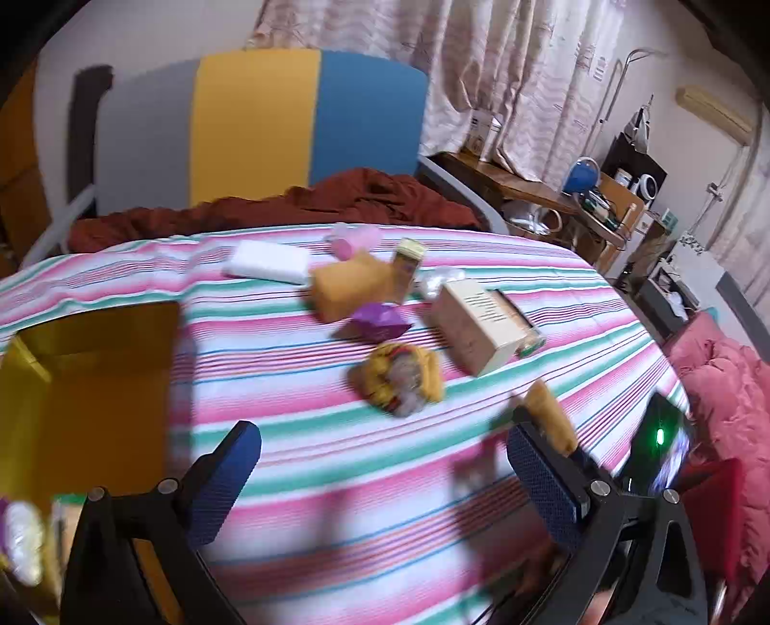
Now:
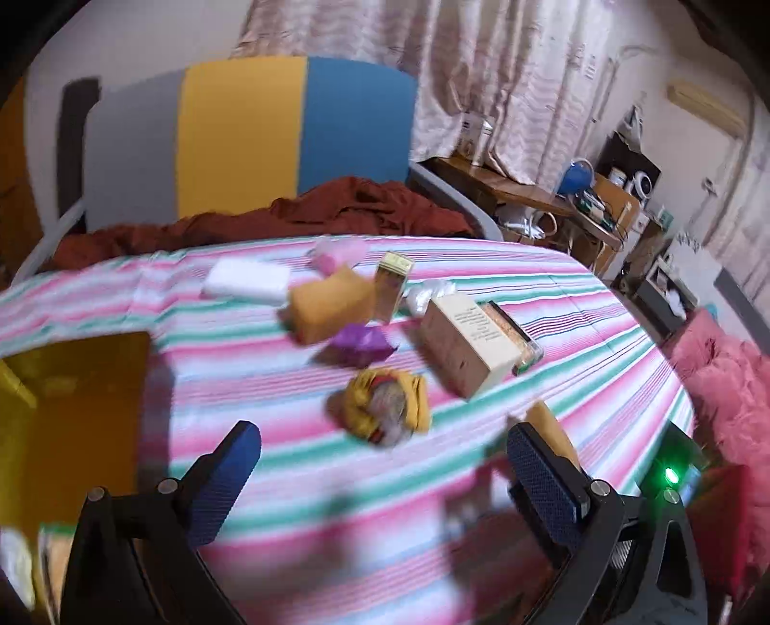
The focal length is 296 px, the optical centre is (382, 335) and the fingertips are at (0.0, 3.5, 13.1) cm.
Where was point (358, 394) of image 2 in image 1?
[378, 363]
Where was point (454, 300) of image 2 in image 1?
[464, 285]
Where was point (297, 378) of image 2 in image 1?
[318, 350]
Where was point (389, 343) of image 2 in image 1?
[404, 321]
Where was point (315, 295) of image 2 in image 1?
[335, 276]
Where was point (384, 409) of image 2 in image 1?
[401, 379]
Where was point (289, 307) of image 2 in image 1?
[311, 287]
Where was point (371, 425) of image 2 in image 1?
[390, 393]
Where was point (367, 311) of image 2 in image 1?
[383, 293]
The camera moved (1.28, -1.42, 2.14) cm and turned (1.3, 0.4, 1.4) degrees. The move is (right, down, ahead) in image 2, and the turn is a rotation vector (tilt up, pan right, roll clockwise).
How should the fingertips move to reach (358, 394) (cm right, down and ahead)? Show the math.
Match in image 1: (378, 363)
Lens distortion: small
Corrected for the turn = (378, 363) rotated by (-1.3, -0.4, -1.4) degrees = (377, 370)
Disparity in y = 370 - 394 = -24 px
Pixels from centre = 370 - 335 = 35 px
Depth = (focal length * move down - pixels from centre * move ahead) / disparity = (296 * (-1.42) - 35 * 2.14) / (-24) = (-420.32 - 74.9) / (-24) = -495.22 / (-24) = 20.6 cm
Right of the camera = (x - centre x) * depth / focal length = (358 - 382) * 20.6 / 296 = -1.7 cm
Down from the camera = (y - centre y) * depth / focal length = (394 - 335) * 20.6 / 296 = 4.1 cm
Offset = (right, down, depth) - fingertips = (-1.7, 4.1, 20.6) - (0.0, 3.5, 13.1) = (-1.7, 0.6, 7.5) cm
Would the fingertips close on that exact spot? no
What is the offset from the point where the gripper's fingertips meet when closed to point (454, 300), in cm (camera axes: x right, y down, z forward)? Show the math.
Match in image 1: (464, 285)
Lens distortion: too large to triangulate
Estimated depth ≈ 29.4 cm
Right of the camera ≈ 7.3 cm
Down from the camera ≈ -3.6 cm
Offset = (right, down, depth) - fingertips = (7.3, -3.6, 29.4) - (0.0, 3.5, 13.1) = (7.3, -7.1, 16.3) cm
Would the fingertips close on that exact spot? no
